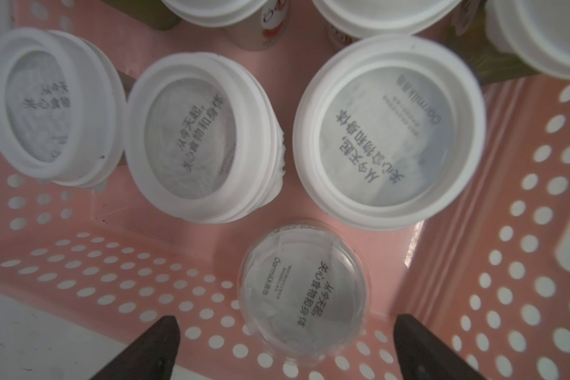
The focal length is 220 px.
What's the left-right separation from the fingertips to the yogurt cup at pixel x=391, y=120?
right 0.048 metres

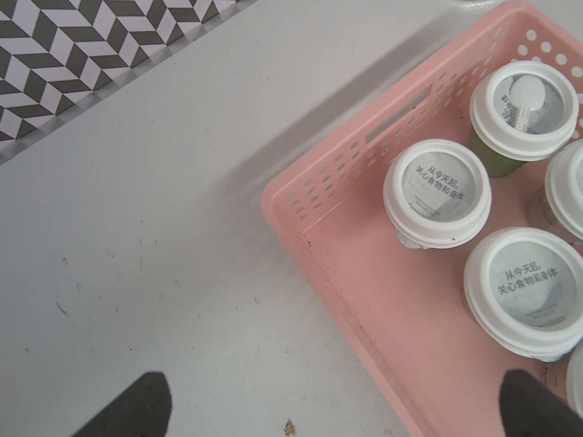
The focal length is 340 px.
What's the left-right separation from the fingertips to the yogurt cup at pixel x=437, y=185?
right 0.088 metres

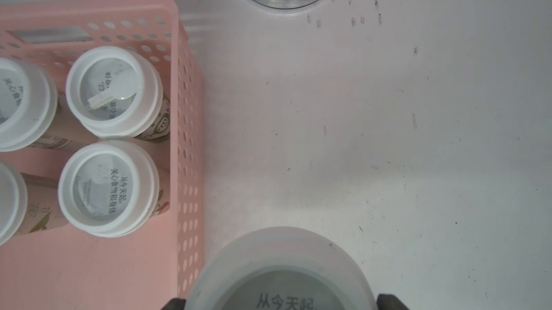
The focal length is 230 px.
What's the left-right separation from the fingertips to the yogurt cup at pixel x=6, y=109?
left 0.218 metres

